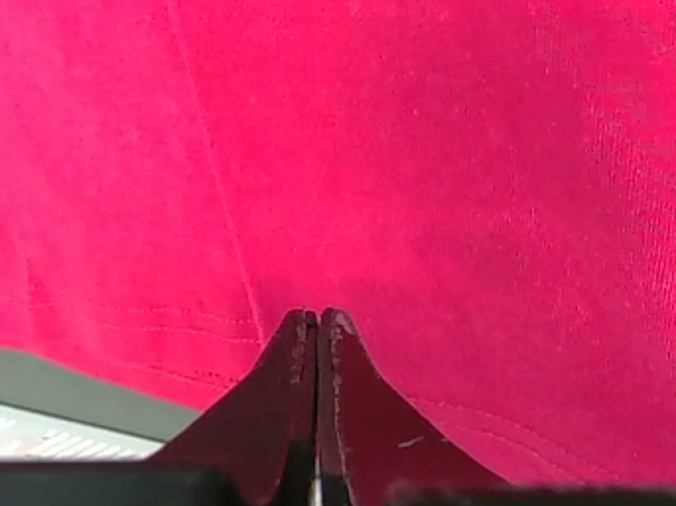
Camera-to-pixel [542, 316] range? 0.162 meters
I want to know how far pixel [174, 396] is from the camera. 0.243 meters
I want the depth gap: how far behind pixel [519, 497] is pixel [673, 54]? 0.092 meters
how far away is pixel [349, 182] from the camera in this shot 0.167 meters
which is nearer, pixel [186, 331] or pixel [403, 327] pixel [403, 327]
